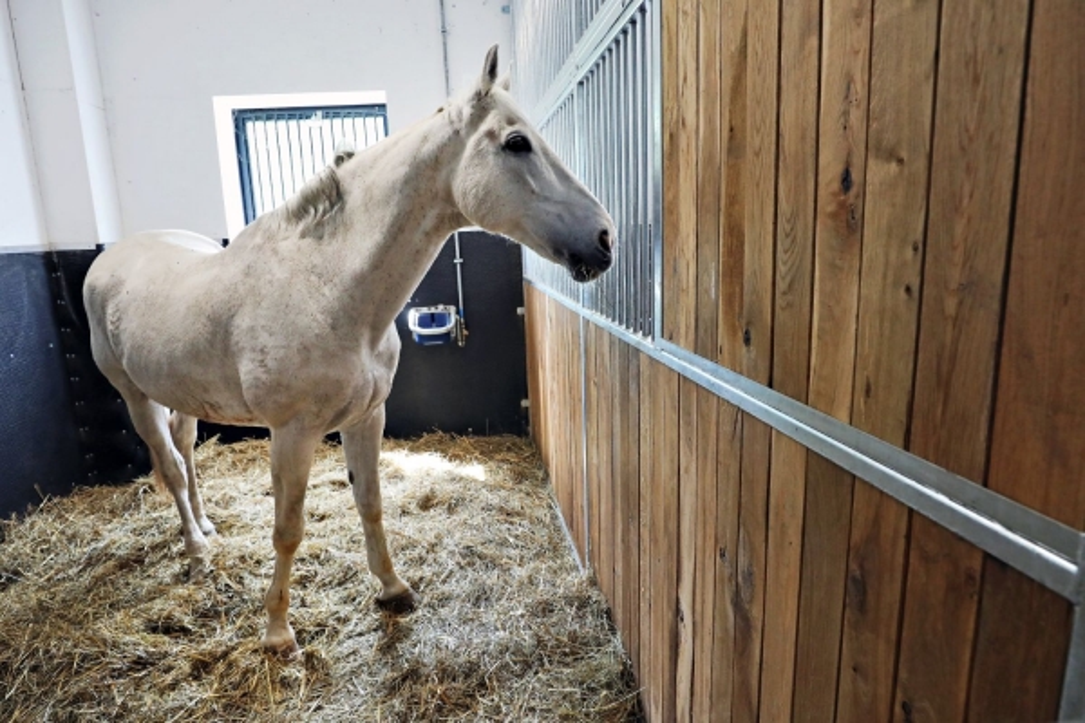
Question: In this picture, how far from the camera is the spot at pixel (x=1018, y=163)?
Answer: about 101 cm

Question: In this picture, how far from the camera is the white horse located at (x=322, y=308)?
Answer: about 263 cm

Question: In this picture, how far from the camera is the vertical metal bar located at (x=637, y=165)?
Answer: about 227 cm

